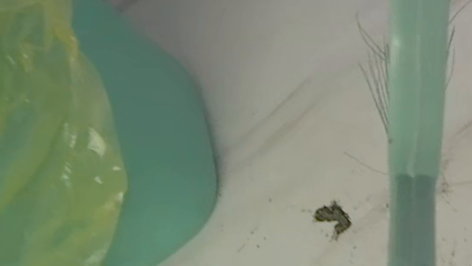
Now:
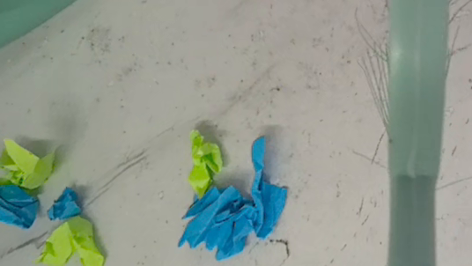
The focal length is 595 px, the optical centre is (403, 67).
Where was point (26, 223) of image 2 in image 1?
out of view
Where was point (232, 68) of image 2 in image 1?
out of view
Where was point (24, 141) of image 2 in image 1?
out of view
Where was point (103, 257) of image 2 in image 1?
out of view
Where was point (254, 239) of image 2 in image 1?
out of view
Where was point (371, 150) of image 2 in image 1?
out of view
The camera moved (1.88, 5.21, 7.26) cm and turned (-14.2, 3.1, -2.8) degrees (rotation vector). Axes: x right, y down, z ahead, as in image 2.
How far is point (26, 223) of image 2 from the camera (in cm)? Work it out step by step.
In image 1: out of view, so can't triangulate
Estimated depth ≈ 38.0 cm
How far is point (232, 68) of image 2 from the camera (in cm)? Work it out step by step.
In image 1: out of view, so can't triangulate
Estimated depth ≈ 37.5 cm
